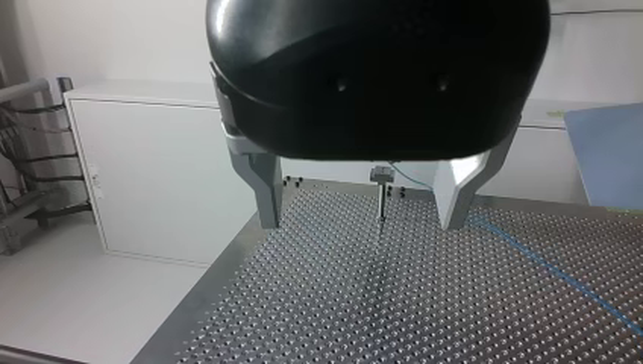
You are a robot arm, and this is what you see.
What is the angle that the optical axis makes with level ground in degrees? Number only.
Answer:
26
